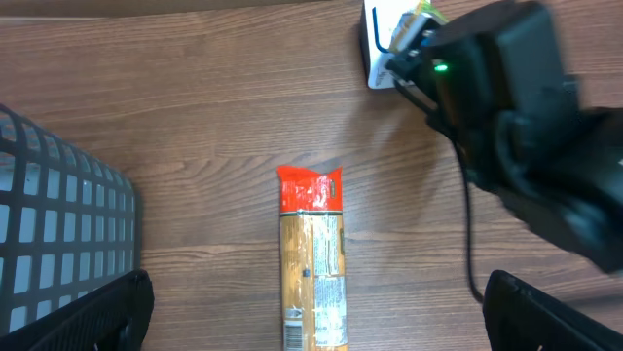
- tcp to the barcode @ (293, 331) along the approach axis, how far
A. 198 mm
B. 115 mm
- A
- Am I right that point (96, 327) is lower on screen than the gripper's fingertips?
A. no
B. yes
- B
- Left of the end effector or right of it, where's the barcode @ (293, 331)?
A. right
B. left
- B
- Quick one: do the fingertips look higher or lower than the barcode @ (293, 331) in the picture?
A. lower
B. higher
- B
